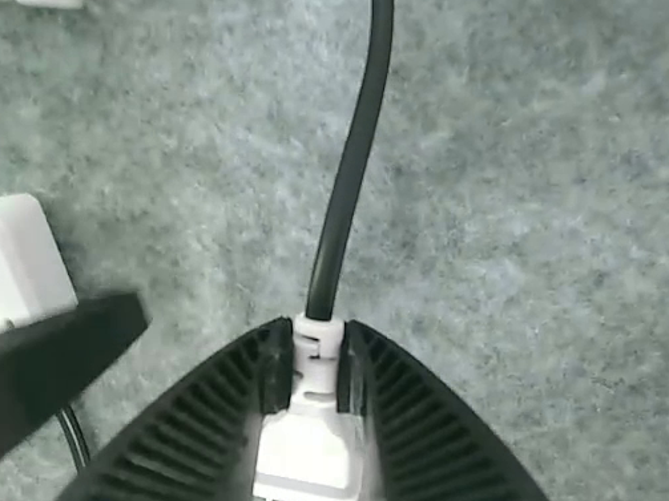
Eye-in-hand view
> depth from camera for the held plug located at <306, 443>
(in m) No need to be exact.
0.13 m
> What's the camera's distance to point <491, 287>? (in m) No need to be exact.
0.17 m
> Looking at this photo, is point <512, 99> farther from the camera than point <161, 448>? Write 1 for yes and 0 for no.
1
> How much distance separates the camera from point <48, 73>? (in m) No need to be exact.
0.16 m
